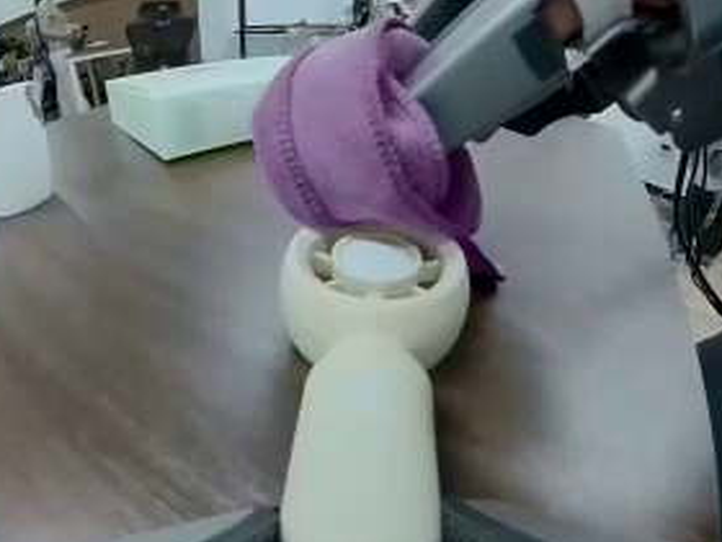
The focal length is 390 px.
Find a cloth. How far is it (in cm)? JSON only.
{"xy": [362, 145], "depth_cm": 11.5}
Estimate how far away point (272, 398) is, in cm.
14.1
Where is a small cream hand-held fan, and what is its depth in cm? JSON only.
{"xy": [367, 362], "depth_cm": 10.7}
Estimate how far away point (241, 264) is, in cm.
20.6
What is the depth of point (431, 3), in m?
0.137
